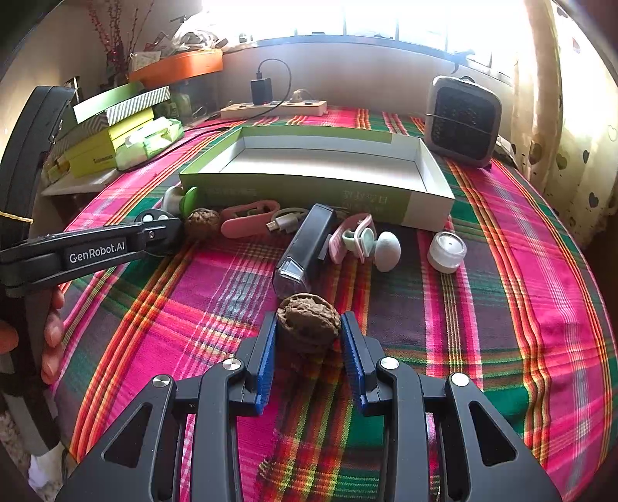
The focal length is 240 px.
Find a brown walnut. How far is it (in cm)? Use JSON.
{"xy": [309, 321], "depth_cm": 10.3}
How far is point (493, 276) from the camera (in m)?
0.14
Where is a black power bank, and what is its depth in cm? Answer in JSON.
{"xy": [305, 247], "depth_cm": 13.6}
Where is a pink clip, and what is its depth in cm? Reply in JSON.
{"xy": [247, 222], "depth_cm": 17.1}
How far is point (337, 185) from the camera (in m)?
0.17
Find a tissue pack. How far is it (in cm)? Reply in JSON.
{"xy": [151, 141], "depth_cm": 31.7}
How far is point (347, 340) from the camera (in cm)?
9.6
